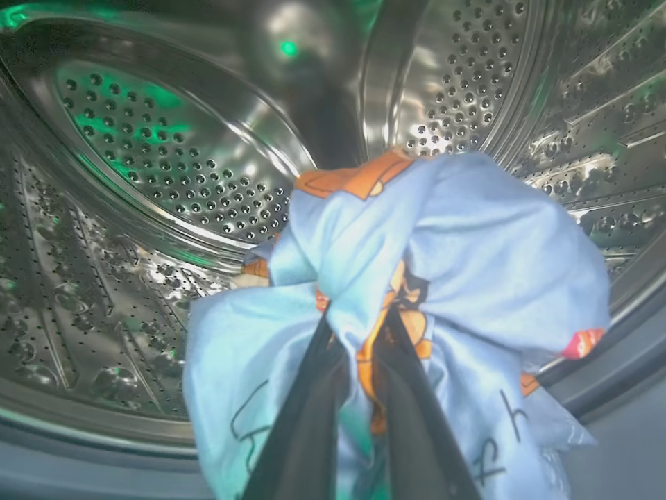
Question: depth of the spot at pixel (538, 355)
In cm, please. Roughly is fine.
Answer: 9 cm

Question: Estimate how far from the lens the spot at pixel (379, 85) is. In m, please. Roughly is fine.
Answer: 0.32 m

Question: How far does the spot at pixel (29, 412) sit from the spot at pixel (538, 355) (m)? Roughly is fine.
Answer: 0.18 m

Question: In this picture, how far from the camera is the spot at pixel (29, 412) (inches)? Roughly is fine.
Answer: 5 in

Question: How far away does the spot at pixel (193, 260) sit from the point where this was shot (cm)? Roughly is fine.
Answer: 42 cm

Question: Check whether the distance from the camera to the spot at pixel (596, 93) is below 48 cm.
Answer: yes

